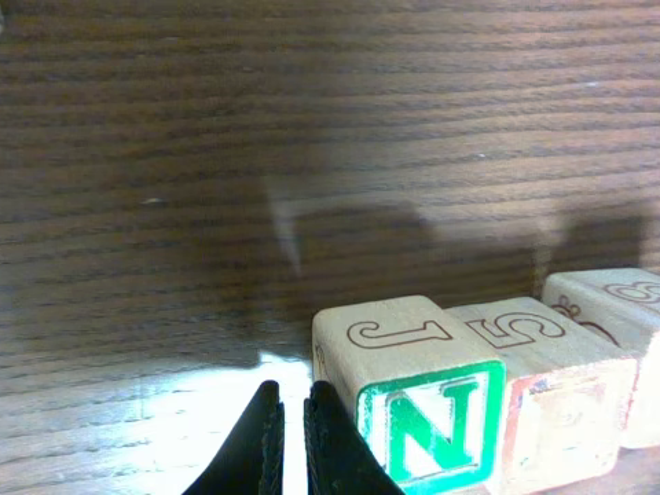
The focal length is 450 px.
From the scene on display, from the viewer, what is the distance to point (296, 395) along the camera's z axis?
0.359ft

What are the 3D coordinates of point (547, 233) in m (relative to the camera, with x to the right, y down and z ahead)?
(0.054, -0.004, 0.117)

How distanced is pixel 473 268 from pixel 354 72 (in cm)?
5.6

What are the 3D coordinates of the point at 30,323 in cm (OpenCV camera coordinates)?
(-6.1, 1.6, 8.5)

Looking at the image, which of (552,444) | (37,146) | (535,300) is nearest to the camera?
(37,146)

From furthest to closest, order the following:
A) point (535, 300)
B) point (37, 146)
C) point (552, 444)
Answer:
point (535, 300), point (552, 444), point (37, 146)

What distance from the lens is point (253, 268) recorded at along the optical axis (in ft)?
0.316

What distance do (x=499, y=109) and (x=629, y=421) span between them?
7.5 centimetres

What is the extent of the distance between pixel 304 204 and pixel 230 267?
21 mm

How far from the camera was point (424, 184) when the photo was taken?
10.3 centimetres

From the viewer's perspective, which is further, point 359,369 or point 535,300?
point 535,300

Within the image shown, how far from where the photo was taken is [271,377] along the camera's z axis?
0.106 m

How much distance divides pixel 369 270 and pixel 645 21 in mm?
84

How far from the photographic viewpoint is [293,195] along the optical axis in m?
0.094

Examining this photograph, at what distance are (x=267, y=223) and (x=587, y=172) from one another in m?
0.080

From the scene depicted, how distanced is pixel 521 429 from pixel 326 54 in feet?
0.278

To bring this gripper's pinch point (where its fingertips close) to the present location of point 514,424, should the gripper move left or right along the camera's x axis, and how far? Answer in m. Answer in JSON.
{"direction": "right", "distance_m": 0.046}

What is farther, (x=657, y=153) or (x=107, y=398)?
(x=657, y=153)

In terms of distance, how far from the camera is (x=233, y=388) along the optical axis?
104mm

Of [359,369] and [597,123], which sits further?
[597,123]

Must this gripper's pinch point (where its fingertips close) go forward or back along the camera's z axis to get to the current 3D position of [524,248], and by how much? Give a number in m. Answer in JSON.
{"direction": "forward", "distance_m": 0.021}

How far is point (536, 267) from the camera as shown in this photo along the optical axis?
0.119m

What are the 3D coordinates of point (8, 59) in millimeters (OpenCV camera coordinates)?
(-55, -32, 72)

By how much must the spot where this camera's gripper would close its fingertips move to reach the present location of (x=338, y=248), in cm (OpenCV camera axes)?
(1.1, -3.4, 0.6)

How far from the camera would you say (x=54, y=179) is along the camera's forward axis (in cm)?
7.9

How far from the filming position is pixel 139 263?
0.291 ft

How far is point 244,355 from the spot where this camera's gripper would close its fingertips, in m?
0.016
